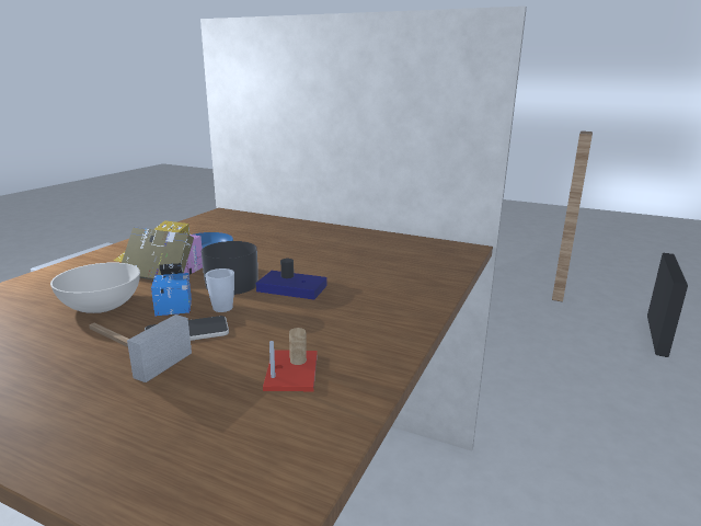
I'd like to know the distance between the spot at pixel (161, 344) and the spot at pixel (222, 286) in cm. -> 21.0
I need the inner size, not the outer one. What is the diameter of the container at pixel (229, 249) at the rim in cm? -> 11.6
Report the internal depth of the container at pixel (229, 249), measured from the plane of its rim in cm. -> 8.0
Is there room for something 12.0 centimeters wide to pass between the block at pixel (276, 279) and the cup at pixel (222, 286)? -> no
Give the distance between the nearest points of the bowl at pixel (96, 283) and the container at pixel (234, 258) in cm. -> 12.5
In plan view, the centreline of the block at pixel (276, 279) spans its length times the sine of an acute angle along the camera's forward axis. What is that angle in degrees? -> 17
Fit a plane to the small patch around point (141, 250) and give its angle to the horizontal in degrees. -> 54
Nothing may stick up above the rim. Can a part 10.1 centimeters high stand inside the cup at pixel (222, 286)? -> no
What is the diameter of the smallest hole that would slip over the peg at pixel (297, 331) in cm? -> 2.6
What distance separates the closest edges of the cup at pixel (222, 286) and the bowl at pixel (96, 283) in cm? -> 13.9
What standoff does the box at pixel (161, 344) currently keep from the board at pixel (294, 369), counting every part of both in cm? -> 13.6
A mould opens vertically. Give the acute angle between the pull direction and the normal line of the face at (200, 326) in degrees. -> 0
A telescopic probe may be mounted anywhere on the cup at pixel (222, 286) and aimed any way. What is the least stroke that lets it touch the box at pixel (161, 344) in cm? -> 14.0
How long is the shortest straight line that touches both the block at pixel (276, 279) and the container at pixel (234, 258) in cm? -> 1.1
